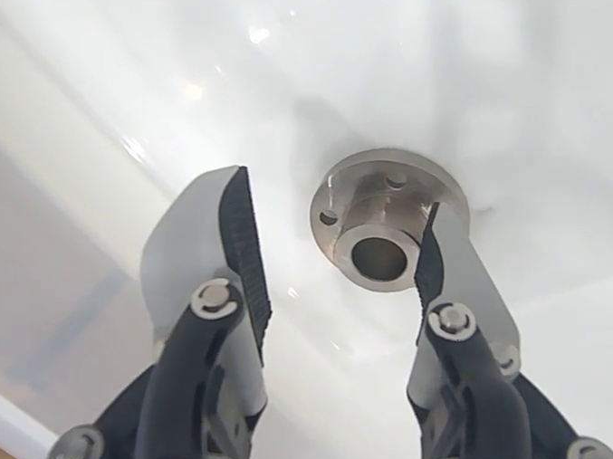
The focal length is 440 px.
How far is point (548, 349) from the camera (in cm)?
17.2
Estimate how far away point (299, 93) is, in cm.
13.9
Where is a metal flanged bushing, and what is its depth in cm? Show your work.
Location: (370, 207)
Opposite edges: (334, 264), (434, 164)
Apparent span = √((434 - 334)² + (264 - 164)²) = 141 px
Actual span ≈ 4.5 cm
Depth = focal length × actual span / apparent span = 440 × 4.5 / 141 = 14.0 cm
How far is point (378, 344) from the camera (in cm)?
19.8
